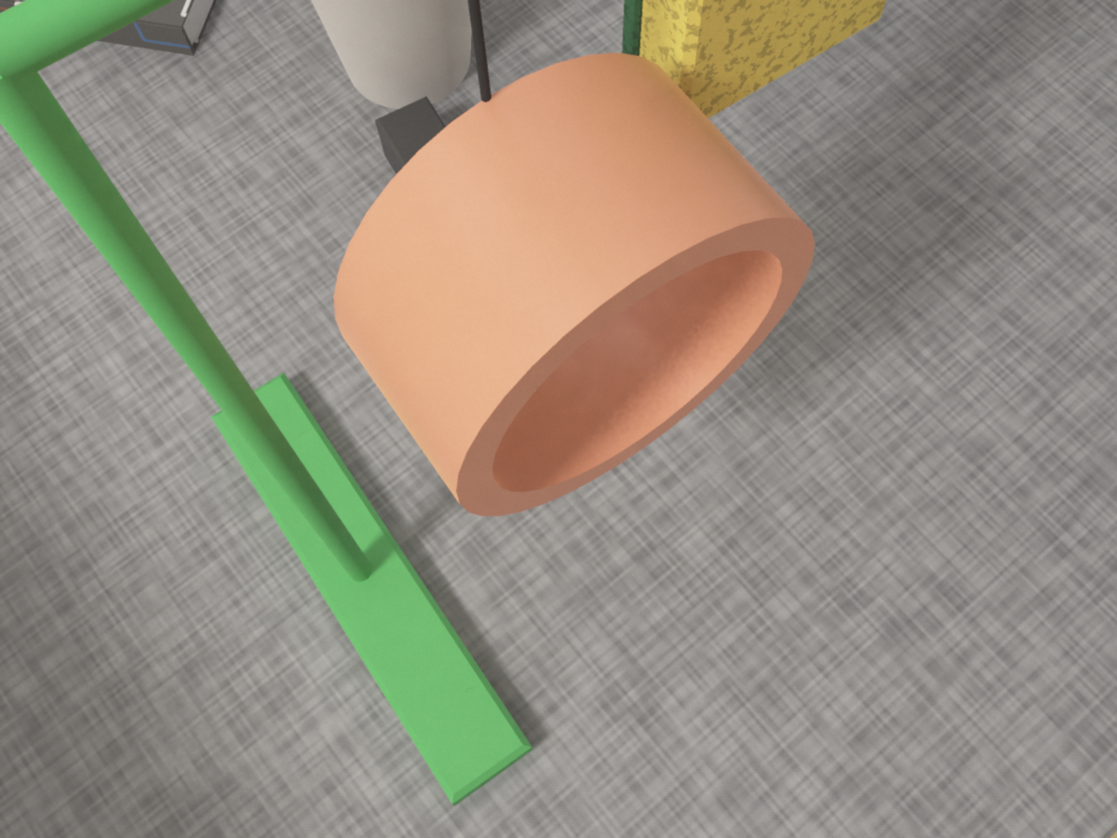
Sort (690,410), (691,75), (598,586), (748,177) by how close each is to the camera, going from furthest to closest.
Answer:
(598,586) > (690,410) > (691,75) > (748,177)

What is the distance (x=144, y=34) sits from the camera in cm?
47.3

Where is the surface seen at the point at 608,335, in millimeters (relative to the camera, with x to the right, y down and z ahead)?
(13, -21, 286)

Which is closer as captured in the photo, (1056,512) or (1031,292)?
(1056,512)

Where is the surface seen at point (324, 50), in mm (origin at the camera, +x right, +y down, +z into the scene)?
(-99, -156, 478)

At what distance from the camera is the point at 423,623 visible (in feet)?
1.22

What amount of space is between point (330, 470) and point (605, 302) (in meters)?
0.22

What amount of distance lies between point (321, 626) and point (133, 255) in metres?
0.22

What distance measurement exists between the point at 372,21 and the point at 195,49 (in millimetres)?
112

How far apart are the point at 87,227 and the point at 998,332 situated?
34.1 centimetres

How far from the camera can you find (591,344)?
28.7 cm

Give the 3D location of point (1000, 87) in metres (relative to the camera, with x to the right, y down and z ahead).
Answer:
(0.181, -0.136, 0.463)

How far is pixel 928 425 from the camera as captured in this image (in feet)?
1.33

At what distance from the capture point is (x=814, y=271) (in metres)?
0.43

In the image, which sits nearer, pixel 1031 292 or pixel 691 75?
pixel 691 75

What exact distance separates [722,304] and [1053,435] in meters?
0.20

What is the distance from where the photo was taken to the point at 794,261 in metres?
0.24

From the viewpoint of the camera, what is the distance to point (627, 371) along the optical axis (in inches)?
11.14

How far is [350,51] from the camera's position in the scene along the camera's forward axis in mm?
435

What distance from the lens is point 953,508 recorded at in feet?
1.30

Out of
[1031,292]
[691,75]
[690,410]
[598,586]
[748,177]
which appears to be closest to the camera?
[748,177]

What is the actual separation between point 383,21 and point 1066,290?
27.2cm

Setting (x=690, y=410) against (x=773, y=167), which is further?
(x=773, y=167)
